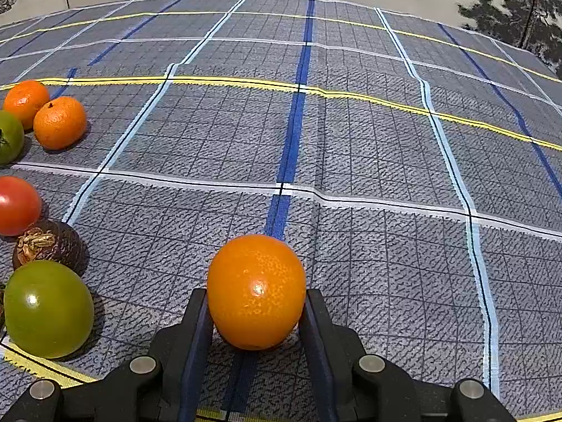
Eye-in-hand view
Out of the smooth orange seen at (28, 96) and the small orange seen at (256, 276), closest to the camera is the small orange.
